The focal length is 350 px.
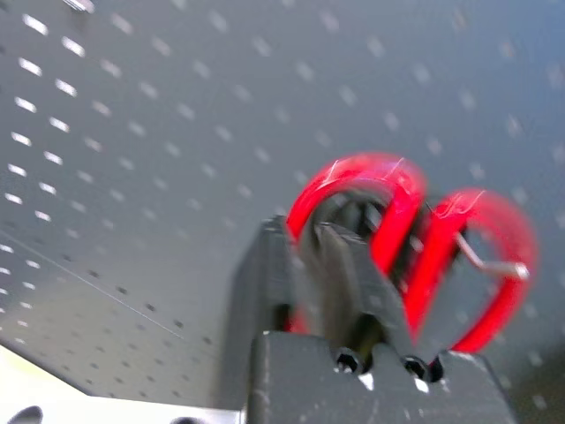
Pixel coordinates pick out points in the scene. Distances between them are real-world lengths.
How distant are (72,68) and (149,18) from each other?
5.3 centimetres

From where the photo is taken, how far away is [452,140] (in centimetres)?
15.2

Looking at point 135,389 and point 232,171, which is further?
point 135,389

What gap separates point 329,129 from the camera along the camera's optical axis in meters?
0.162

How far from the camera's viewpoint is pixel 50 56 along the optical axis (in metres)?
0.179

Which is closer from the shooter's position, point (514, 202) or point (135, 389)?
point (514, 202)

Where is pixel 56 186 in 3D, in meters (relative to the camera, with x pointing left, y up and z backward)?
(0.139, 0.017, -0.216)

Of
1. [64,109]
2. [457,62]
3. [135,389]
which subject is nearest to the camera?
[457,62]

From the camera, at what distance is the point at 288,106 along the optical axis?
0.162 m

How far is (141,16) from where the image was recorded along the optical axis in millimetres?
160

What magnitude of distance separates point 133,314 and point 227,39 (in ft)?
0.646

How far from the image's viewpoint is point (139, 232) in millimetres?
217

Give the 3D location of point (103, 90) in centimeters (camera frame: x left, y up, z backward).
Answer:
(9.2, 6.4, -18.0)

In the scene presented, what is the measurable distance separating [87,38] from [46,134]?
0.065 meters

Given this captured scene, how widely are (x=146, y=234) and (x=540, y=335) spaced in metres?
0.229

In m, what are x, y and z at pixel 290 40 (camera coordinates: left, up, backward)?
(-0.004, 0.075, -0.150)

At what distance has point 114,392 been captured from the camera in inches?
11.84

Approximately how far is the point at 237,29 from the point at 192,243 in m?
0.119

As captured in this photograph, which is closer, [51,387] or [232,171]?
[232,171]

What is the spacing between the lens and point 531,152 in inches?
5.78

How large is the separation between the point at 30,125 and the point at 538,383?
1.073 ft

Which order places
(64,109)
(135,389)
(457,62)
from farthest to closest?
(135,389) > (64,109) > (457,62)

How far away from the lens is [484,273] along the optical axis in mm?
167
